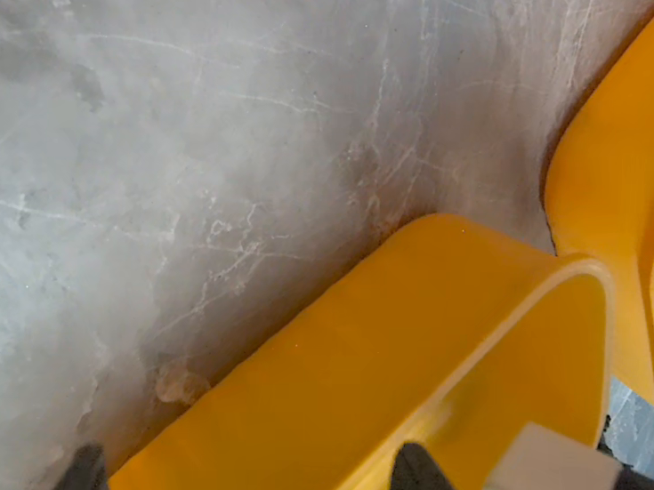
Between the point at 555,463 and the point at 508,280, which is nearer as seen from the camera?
the point at 555,463

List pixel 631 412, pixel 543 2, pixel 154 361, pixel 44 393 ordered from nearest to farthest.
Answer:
pixel 44 393 < pixel 154 361 < pixel 543 2 < pixel 631 412

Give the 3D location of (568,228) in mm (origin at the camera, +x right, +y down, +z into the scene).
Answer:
(116, -11, 314)

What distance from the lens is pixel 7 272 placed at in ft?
0.506

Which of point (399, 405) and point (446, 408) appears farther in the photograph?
point (446, 408)

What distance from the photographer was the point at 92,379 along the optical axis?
7.43 inches

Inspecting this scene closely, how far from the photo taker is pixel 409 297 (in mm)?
219

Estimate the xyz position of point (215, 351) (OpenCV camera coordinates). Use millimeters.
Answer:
(-41, 34, 219)

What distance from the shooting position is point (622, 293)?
0.314 metres

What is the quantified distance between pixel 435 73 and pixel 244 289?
0.350ft

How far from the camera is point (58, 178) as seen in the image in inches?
5.96

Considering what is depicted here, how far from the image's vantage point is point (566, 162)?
305 mm

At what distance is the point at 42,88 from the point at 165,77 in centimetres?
3.3

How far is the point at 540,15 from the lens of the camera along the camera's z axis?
26.1cm

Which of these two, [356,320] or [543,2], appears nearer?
[356,320]

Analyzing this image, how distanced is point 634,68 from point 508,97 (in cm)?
7.8

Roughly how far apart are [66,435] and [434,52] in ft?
0.586

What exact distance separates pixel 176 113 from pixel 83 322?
6.5cm

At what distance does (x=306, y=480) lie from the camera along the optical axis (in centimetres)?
18.0

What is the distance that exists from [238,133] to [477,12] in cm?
11.3

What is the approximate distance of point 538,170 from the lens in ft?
1.032

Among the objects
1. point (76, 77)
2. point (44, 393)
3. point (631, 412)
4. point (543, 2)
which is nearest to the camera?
point (76, 77)

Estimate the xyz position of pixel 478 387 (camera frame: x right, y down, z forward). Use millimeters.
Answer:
(76, 66, 342)
